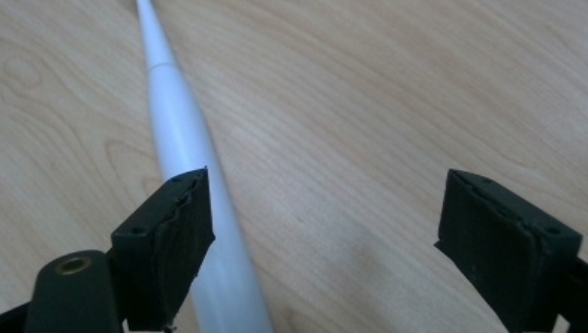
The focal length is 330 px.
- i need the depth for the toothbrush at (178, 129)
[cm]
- Approx. 14.4 cm.
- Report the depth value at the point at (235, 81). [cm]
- Approx. 17.6 cm.
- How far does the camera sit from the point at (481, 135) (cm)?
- Approx. 17.0 cm.
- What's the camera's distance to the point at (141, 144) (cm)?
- Approx. 16.2 cm.
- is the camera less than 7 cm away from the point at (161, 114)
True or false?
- False.
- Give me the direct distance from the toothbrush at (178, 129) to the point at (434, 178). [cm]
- Approx. 12.4 cm.
